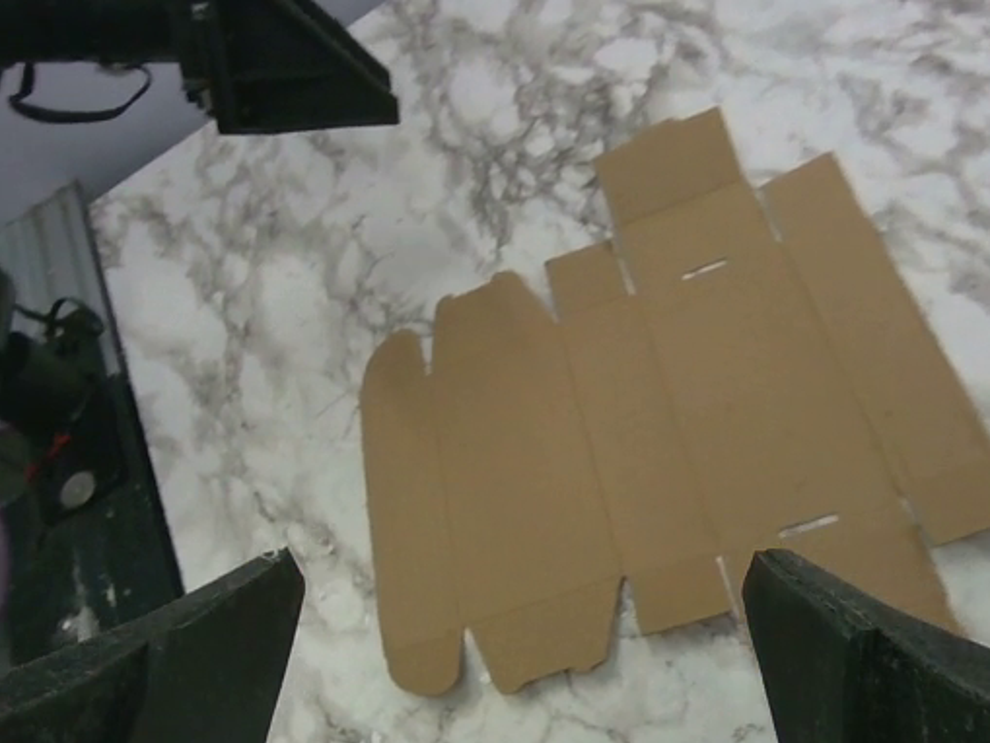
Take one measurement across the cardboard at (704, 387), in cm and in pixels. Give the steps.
Actual span ≈ 33.8 cm
Opposite edges: (364, 437), (942, 353)
Span in the image = √((942 − 364)² + (437 − 353)²) = 584 px
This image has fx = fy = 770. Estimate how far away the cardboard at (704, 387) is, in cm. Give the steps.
Distance = focal length × actual span / span in the image = 770 × 33.8 / 584 = 44.6 cm
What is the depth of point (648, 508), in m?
0.408
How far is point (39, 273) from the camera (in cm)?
69.6
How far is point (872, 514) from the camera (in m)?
0.370
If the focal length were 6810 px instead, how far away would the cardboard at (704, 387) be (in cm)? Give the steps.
Distance = focal length × actual span / span in the image = 6810 × 33.8 / 584 = 394.1 cm
